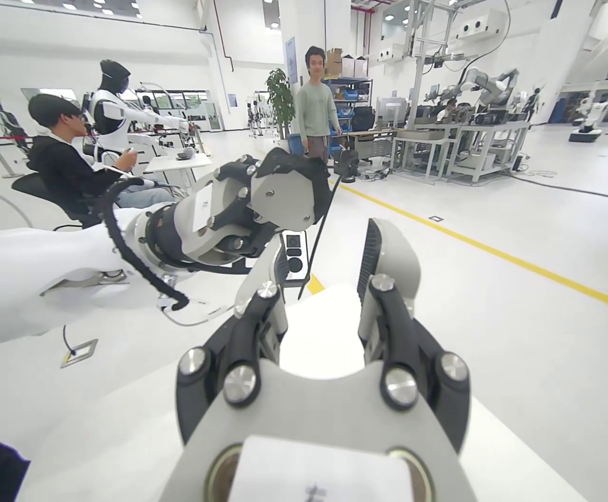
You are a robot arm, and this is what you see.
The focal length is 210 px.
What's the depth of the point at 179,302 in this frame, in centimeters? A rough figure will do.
17 centimeters.

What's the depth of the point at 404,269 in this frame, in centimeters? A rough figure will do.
9 centimeters.

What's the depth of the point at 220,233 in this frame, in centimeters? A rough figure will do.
15 centimeters.

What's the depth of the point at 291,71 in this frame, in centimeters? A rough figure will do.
448 centimeters.

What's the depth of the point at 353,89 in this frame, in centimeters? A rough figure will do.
439 centimeters.

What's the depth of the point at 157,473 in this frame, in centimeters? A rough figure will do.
28 centimeters.

